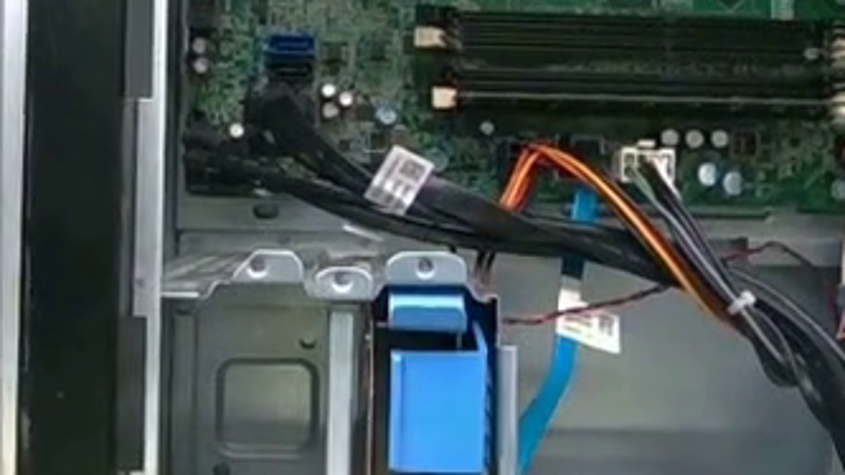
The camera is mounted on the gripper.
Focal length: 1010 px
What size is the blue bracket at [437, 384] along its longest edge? Estimated 3.9 centimetres.
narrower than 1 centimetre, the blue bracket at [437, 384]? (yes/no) no
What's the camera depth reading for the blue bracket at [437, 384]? It's about 21.8 centimetres away.
